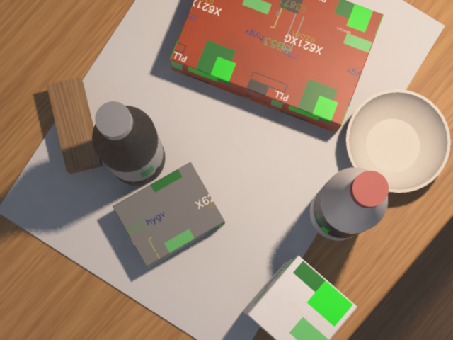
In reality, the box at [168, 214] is 9.1 cm wide.
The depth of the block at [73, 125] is 101.5 cm.
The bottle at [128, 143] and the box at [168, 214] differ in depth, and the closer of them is the bottle.
